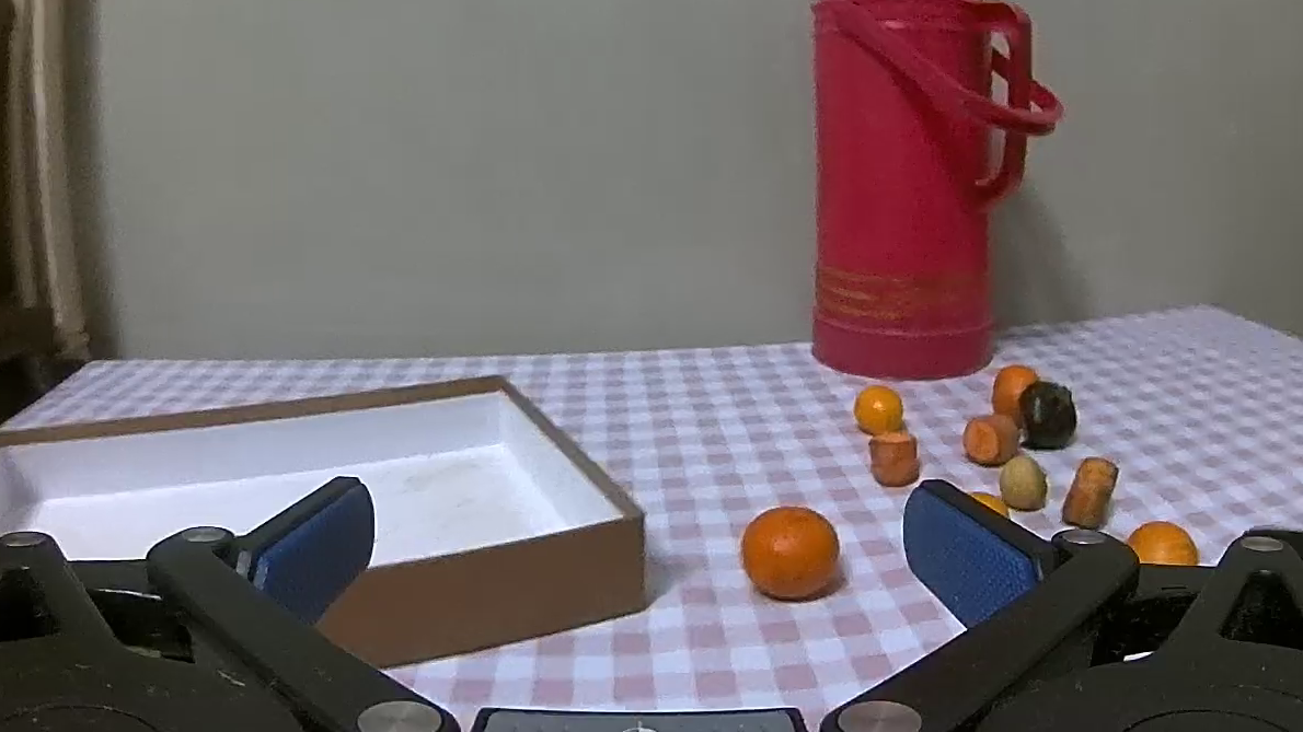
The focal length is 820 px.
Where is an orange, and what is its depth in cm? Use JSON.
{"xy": [790, 547], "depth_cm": 31.8}
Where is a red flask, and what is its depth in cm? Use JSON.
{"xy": [911, 182], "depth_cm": 57.4}
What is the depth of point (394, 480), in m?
0.446
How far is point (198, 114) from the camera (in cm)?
69.4
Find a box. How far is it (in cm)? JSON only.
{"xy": [485, 562], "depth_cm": 28.7}
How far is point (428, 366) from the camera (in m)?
0.674
